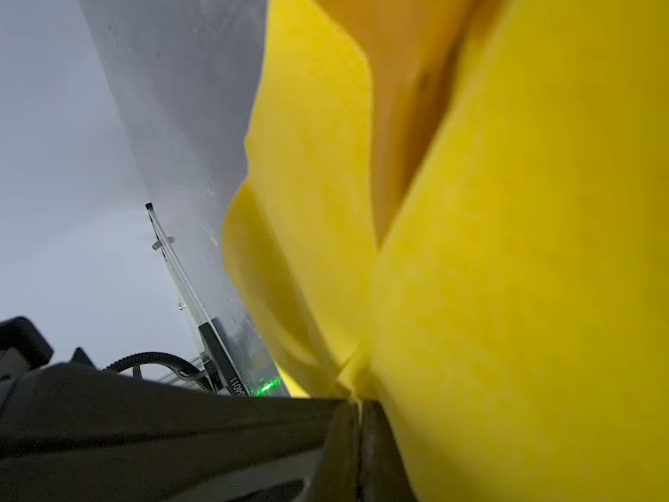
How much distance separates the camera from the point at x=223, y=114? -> 4.7 inches
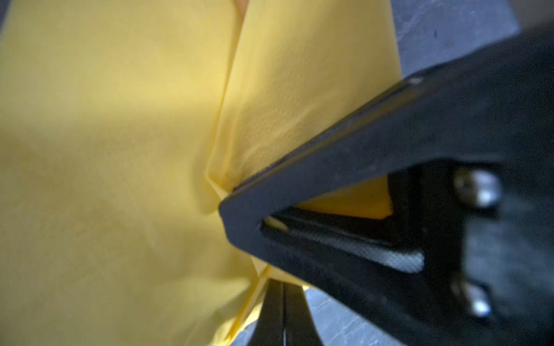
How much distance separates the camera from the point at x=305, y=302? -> 2.8 inches
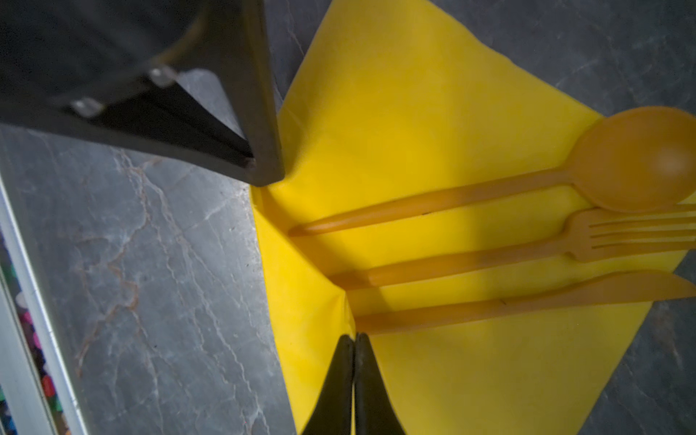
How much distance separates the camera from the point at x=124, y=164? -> 4.9 inches
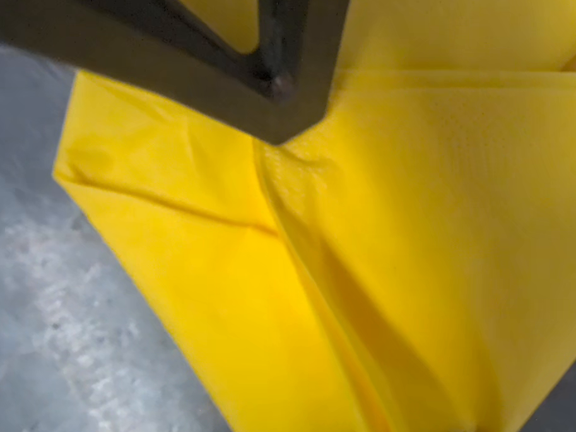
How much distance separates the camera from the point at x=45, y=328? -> 4.3 inches
